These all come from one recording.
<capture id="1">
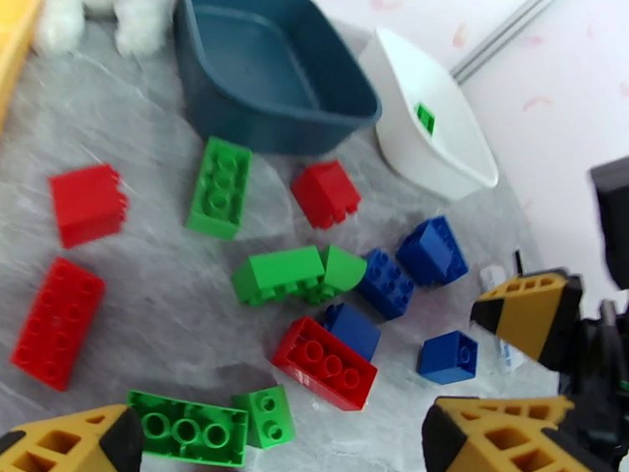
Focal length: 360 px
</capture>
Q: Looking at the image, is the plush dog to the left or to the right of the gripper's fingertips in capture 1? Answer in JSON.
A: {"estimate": "left"}
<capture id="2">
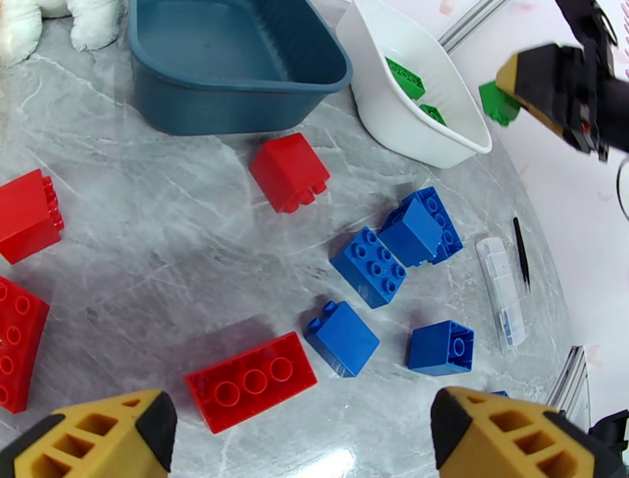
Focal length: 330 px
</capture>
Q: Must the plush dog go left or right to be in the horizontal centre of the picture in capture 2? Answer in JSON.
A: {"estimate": "right"}
